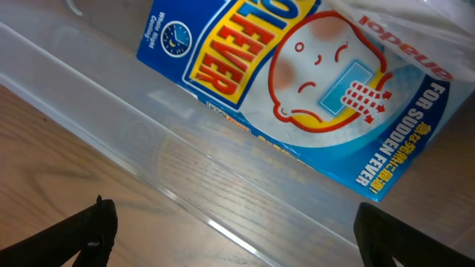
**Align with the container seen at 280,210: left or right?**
right

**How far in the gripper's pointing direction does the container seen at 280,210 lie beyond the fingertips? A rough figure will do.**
about 73 mm

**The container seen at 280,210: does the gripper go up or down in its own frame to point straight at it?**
down

